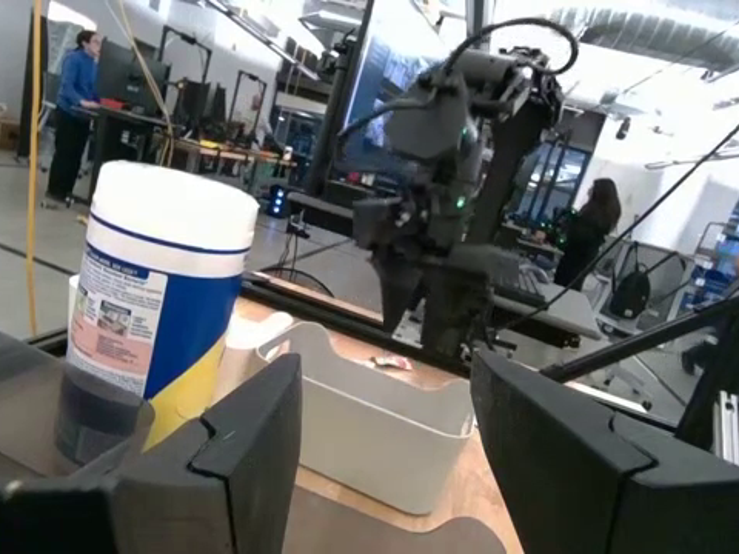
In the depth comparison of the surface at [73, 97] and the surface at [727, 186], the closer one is the surface at [73, 97].
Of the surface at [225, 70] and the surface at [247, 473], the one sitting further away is the surface at [225, 70].
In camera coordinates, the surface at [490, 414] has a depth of 10 centimeters.
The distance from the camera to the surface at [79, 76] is 356 centimeters.
